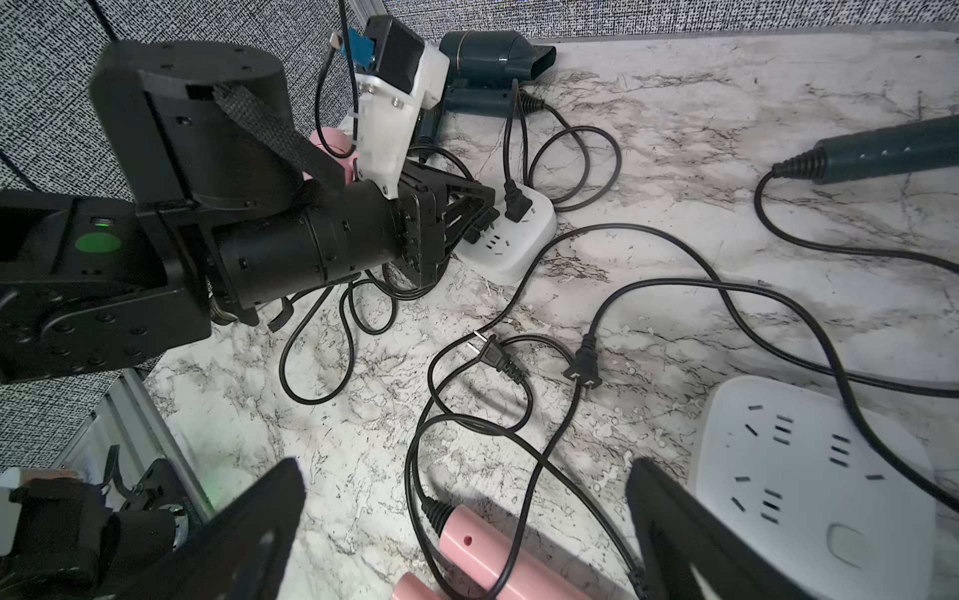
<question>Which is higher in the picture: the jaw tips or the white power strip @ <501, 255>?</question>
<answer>The white power strip @ <501, 255></answer>
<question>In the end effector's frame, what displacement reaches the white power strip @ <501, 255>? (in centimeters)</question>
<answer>3.2 cm to the right, 3.4 cm down and 25.8 cm forward</answer>
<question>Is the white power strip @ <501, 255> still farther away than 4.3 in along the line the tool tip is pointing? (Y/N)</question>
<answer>Y</answer>
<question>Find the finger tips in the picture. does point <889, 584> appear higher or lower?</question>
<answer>Lower</answer>
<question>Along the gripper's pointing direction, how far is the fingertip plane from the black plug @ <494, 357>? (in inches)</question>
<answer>Approx. 7.3 in</answer>
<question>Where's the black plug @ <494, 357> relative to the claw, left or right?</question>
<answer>Right</answer>
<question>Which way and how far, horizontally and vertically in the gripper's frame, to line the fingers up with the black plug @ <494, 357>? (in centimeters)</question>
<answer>2.3 cm to the right and 9.9 cm down</answer>
